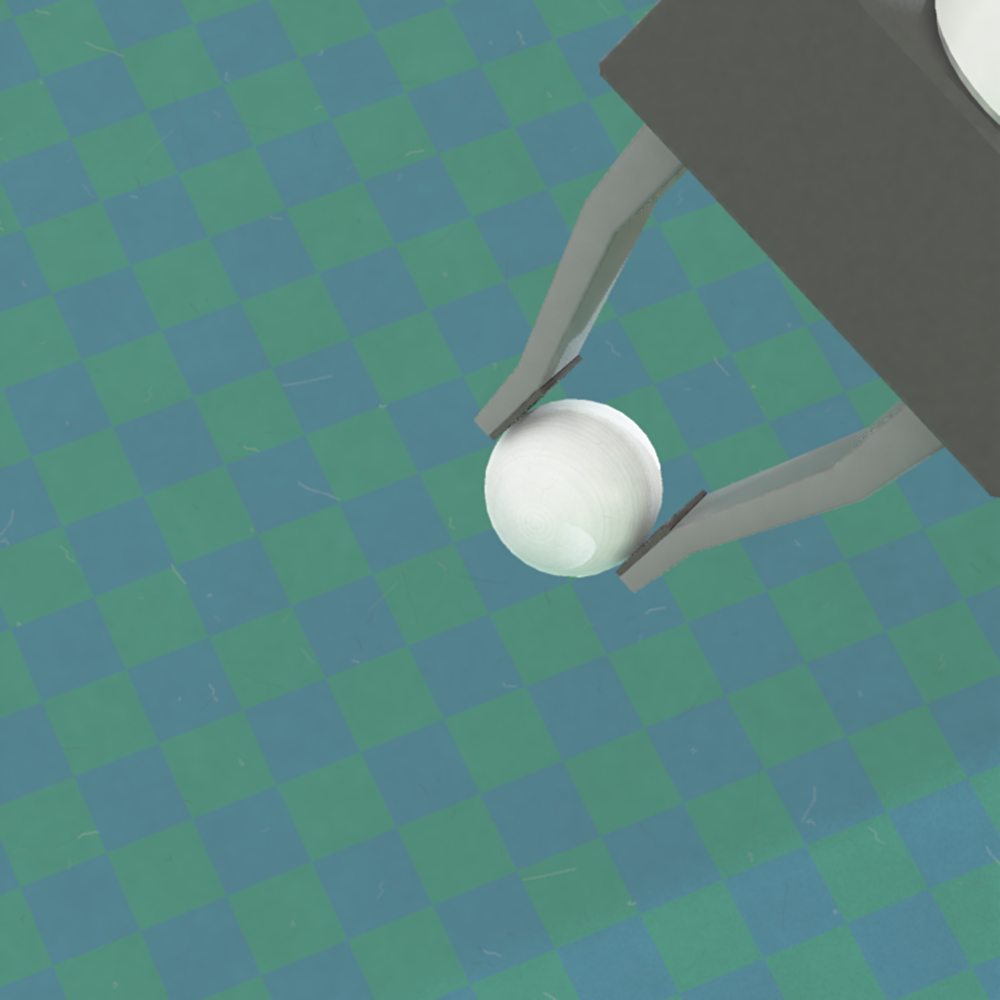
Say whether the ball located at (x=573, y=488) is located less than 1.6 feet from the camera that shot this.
No
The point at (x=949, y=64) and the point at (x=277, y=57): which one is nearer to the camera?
The point at (x=949, y=64)
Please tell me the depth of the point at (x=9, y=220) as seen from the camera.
7 feet
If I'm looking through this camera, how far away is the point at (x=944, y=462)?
7 feet
